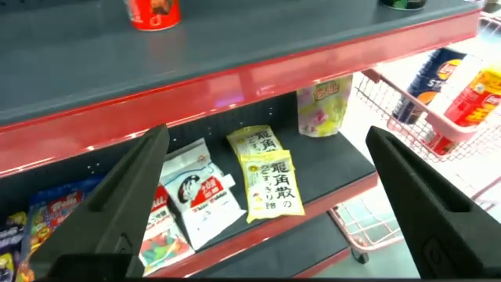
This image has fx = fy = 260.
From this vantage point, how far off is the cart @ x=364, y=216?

It's 111.0 cm away.

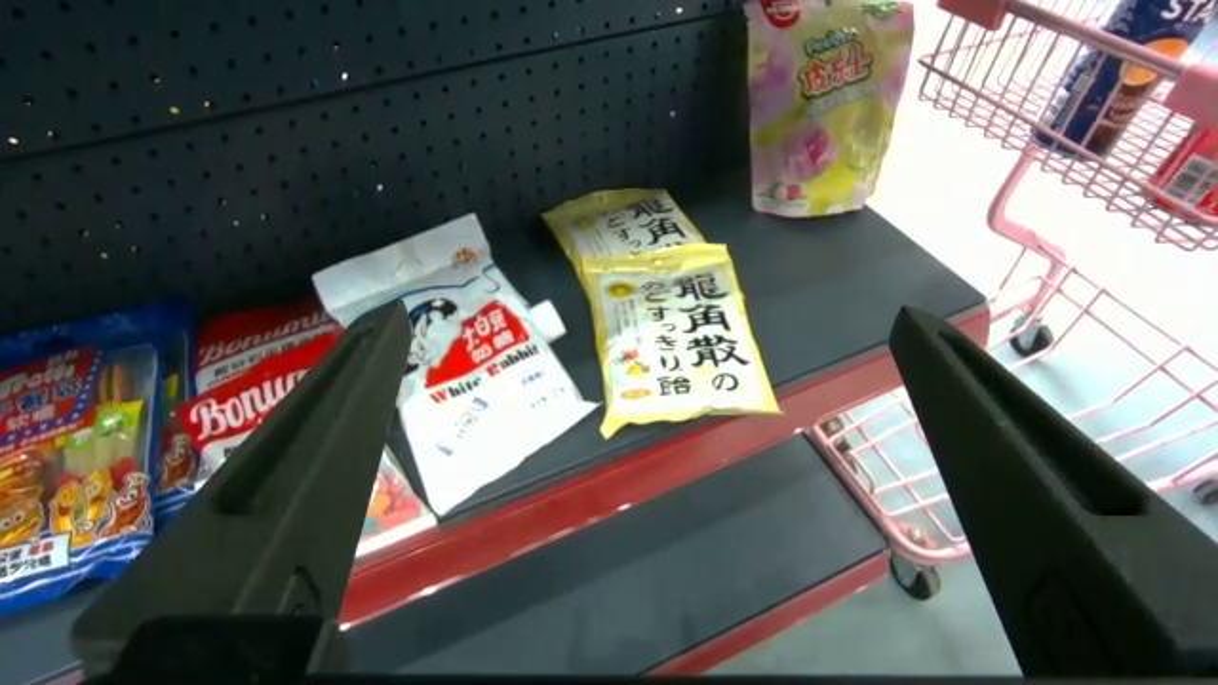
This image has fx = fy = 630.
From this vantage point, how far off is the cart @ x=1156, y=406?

It's 115.7 cm away.

